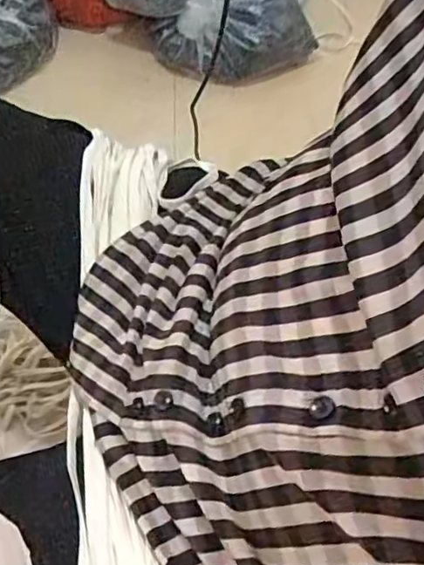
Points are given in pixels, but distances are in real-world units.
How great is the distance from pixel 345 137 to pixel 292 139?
0.939 m

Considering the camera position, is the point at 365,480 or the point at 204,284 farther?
the point at 204,284

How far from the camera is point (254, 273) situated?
314mm

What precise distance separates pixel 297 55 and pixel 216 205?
2.692 ft

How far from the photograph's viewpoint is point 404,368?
0.720 feet

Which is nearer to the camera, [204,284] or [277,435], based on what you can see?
[277,435]

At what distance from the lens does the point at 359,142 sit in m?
0.271

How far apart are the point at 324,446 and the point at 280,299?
0.076m

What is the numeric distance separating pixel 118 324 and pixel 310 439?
17.9 cm

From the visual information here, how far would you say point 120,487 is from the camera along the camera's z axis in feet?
1.105

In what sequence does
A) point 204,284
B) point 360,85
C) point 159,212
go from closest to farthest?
point 360,85 → point 204,284 → point 159,212

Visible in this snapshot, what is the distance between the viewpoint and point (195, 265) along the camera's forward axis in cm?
37.2

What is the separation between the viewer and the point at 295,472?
0.820 ft

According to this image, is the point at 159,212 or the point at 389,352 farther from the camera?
the point at 159,212

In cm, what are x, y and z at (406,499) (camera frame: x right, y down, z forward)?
(7.3, 8.2, 22.9)

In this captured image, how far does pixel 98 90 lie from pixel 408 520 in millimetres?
1075

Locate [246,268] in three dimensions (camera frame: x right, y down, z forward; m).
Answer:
(0.018, -0.008, 0.318)

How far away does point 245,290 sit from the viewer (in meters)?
0.313

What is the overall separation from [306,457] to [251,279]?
0.099 meters

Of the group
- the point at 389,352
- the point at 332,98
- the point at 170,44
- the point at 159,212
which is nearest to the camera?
the point at 389,352

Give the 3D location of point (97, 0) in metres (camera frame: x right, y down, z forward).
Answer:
(-0.225, -0.552, 1.108)

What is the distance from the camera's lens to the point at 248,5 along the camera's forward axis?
1079 millimetres

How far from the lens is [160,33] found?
44.48 inches
